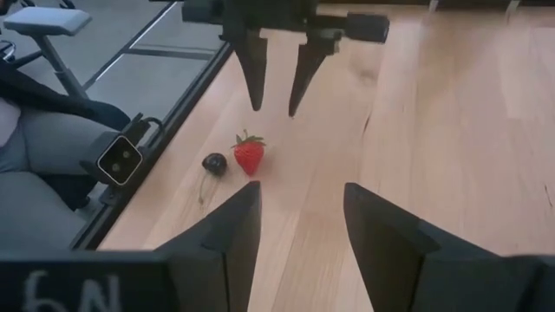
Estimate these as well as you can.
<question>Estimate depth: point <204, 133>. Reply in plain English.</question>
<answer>The camera is 362 millimetres from point <204, 133>.</answer>
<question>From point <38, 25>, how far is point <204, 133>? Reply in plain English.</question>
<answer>~940 millimetres</answer>
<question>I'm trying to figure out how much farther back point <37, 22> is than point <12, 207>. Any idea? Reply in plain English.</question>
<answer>Point <37, 22> is 235 millimetres farther back.</answer>
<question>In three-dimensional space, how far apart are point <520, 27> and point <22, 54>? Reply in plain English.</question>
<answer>Estimated: 3224 millimetres.</answer>
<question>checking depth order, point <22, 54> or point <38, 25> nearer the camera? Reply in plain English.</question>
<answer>Point <38, 25>, by the look of it.</answer>
